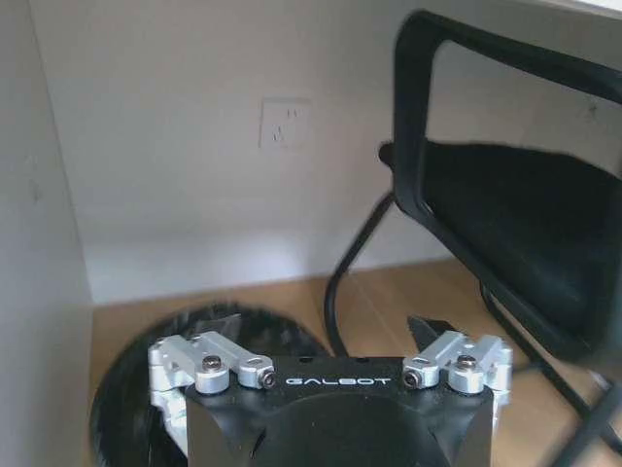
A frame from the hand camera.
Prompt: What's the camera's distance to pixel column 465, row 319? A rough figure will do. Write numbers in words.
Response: Nine hundred forty-six millimetres.

